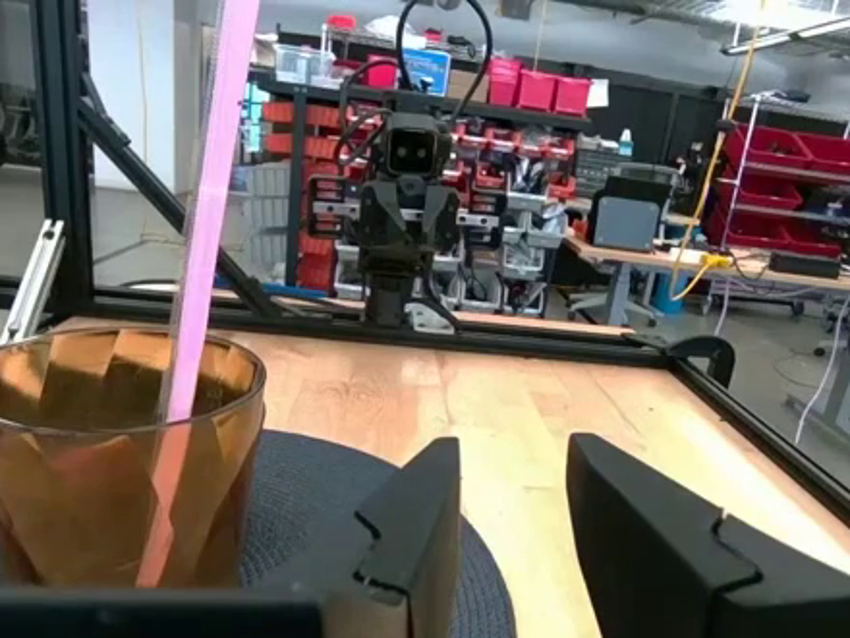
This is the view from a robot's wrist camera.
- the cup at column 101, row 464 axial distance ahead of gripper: 2 inches.
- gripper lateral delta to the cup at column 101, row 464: 4 inches to the left.
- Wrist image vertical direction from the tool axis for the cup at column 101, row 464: Down.
